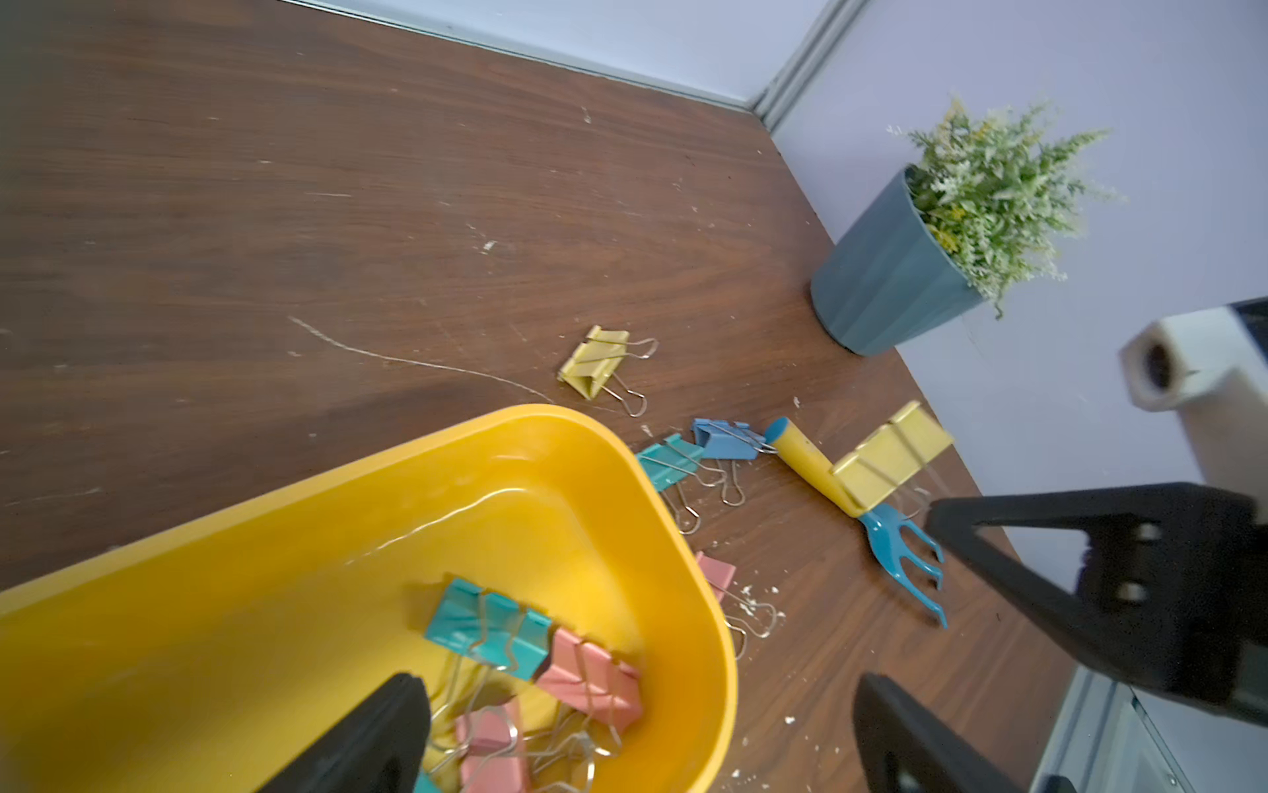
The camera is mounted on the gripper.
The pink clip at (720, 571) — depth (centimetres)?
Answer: 27.3 centimetres
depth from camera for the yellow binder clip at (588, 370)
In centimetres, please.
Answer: 29.1 centimetres
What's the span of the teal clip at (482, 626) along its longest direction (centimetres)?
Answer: 5.2 centimetres
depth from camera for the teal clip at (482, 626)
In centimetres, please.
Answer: 19.7 centimetres
